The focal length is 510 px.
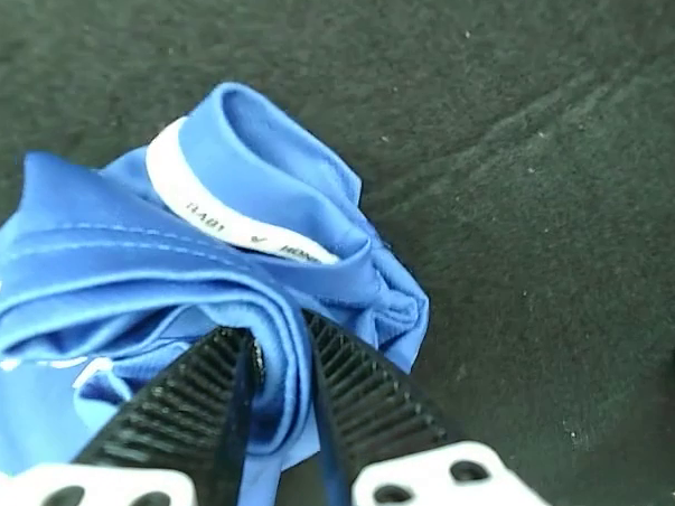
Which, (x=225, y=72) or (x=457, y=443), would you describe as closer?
(x=457, y=443)

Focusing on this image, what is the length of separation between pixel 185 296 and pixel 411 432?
0.189 ft

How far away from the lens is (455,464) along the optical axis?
0.081m

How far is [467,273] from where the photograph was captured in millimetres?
170

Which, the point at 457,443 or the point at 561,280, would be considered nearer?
the point at 457,443

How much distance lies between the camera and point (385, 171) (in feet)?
0.509

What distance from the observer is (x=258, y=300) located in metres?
0.117

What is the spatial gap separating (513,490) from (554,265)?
0.356 feet

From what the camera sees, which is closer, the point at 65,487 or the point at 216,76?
the point at 65,487

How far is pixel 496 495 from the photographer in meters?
0.075

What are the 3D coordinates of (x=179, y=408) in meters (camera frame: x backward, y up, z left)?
(-0.091, -0.028, 0.028)

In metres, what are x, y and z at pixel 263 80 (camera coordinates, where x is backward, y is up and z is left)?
(-0.144, 0.049, 0.021)

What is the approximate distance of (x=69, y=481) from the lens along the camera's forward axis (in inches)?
2.83

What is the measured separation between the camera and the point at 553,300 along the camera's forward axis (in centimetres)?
17.4

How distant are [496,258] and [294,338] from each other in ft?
0.268

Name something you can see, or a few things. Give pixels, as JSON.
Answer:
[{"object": "blue shirt", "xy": [116, 289]}, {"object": "white collar band", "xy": [211, 215]}]

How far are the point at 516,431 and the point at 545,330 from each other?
1.75 inches

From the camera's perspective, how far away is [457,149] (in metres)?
0.153
